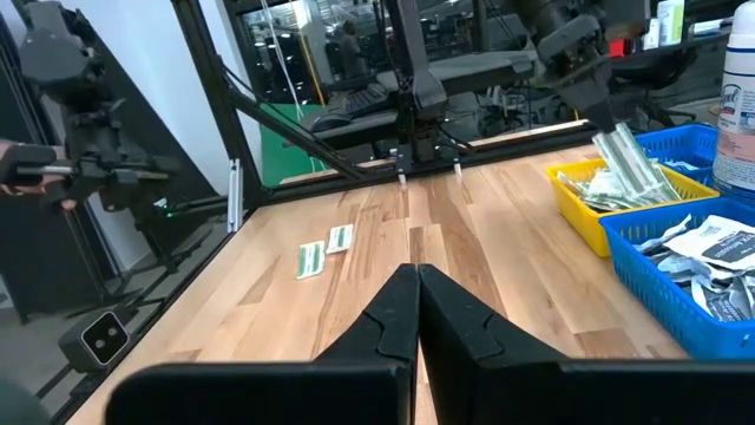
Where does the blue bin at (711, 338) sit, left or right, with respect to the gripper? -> That's right.
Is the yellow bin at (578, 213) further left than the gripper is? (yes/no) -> No
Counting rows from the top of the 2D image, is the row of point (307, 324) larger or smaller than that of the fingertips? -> The row number is larger for point (307, 324).
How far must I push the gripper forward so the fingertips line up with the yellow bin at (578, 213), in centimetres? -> Something like 28.6 centimetres.
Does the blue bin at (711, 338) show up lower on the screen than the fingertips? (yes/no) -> Yes.
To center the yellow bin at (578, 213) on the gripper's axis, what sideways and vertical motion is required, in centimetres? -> It's 19.6 centimetres to the right and 8.8 centimetres down in the gripper's frame.
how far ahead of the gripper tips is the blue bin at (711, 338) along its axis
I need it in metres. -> About 0.093 metres along the axis.
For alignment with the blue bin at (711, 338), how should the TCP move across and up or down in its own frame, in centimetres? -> Aligning the claw with the blue bin at (711, 338) in the tool frame takes 18.8 centimetres to the right and 9.6 centimetres down.
